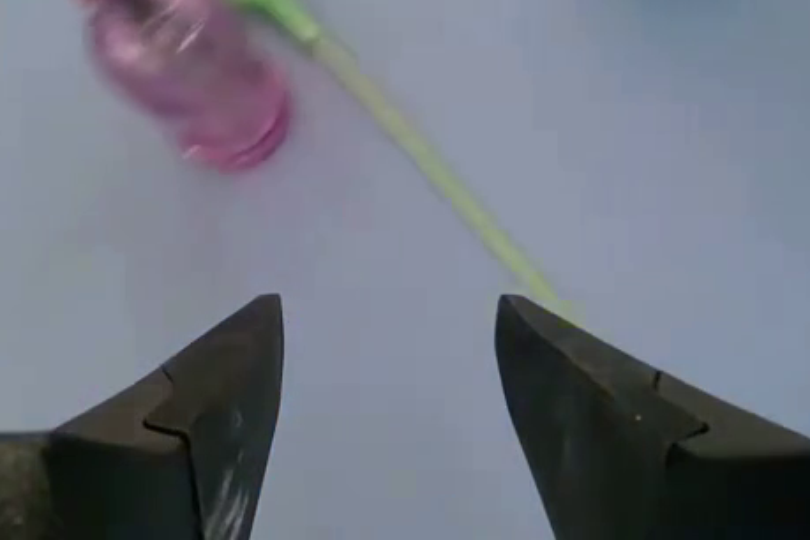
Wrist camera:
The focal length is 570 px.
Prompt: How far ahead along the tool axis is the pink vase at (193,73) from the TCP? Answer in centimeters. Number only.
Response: 13.6

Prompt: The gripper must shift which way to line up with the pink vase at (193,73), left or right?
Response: left

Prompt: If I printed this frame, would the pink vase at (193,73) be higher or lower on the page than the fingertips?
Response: higher

